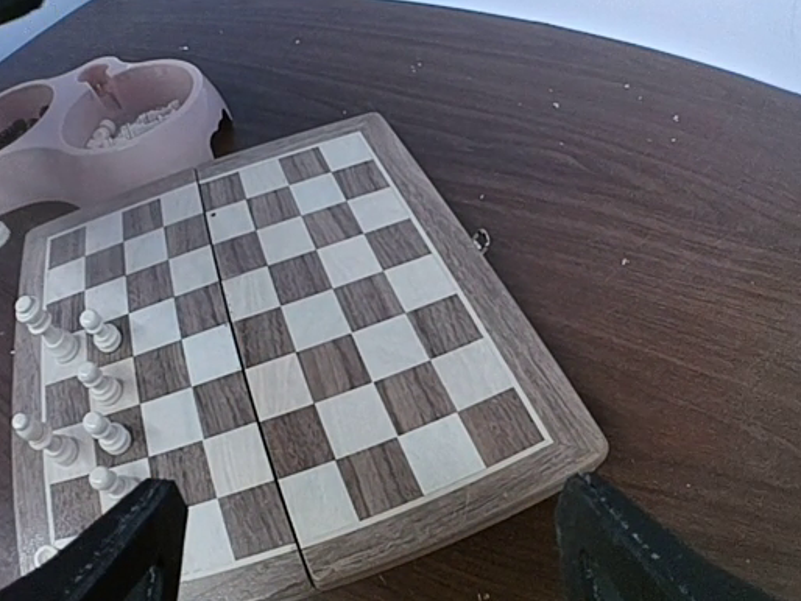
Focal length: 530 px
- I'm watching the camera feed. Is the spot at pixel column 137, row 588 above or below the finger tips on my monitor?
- below
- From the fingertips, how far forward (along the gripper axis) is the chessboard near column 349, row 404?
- around 12.4 cm
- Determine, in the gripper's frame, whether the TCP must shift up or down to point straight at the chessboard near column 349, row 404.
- down
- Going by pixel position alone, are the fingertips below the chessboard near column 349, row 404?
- yes
